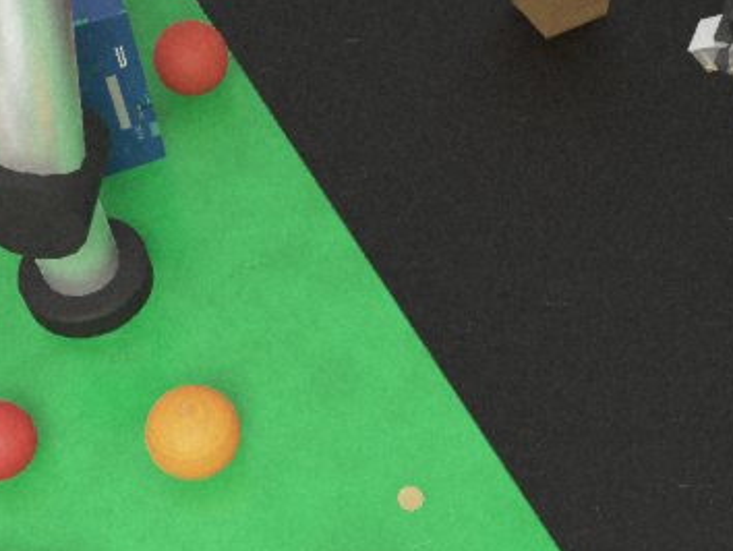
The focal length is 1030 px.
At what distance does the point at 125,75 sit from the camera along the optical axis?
3.094 feet

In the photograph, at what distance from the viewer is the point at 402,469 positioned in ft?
2.742

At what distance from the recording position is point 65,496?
0.827 m

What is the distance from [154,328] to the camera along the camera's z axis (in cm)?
92.2

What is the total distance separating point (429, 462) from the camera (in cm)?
83.8

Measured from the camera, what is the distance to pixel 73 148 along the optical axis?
774mm
